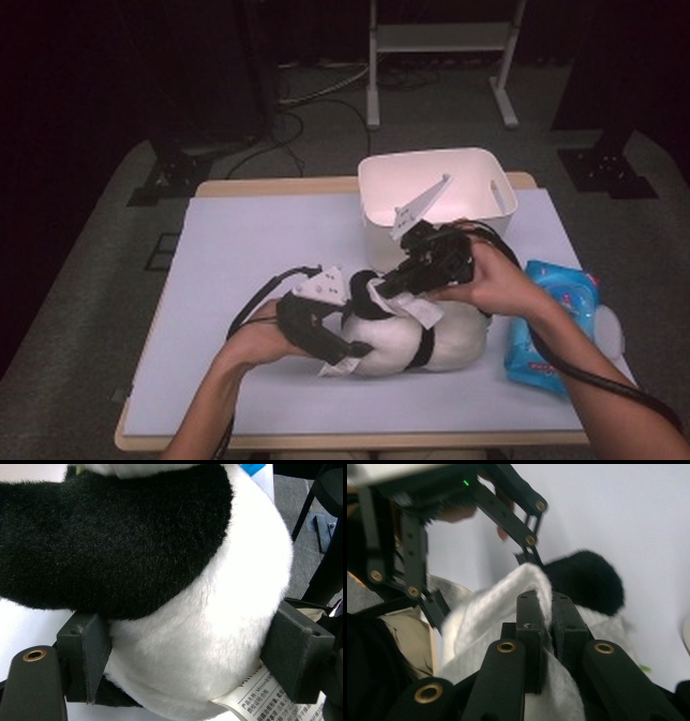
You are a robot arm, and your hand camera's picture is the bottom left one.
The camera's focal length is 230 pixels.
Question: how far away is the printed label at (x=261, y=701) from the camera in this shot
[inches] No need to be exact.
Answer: Maybe 3 in.

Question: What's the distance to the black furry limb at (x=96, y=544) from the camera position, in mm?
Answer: 62 mm, roughly.

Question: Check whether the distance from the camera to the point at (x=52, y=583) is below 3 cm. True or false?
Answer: false

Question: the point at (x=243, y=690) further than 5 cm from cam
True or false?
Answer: true

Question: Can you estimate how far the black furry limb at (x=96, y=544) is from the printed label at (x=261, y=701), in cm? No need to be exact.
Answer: Straight line: 7 cm.

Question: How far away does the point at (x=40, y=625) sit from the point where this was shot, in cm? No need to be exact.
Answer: The depth is 21 cm.

